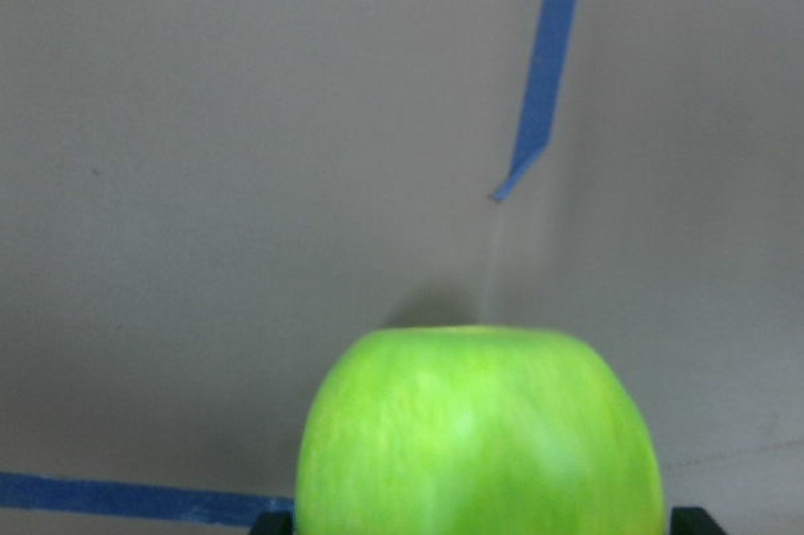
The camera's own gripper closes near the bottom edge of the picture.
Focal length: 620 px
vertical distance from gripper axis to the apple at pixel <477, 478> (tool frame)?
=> 2.3 cm up.
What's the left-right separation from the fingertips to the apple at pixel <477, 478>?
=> 0.2 cm to the left.
